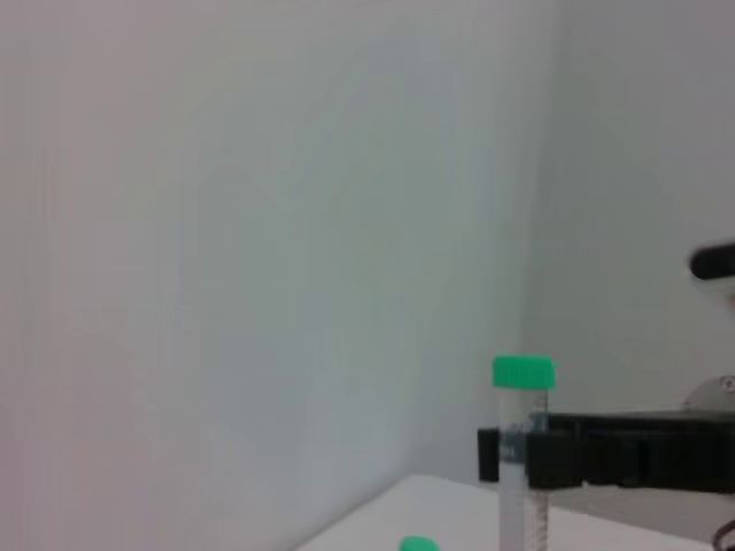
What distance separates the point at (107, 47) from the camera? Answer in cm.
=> Its depth is about 42.2 centimeters.
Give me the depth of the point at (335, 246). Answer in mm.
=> It's 654 millimeters away.
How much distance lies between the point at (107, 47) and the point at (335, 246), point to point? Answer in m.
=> Just about 0.286 meters.
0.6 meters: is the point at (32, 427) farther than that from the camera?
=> No
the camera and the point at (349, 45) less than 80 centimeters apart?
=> Yes
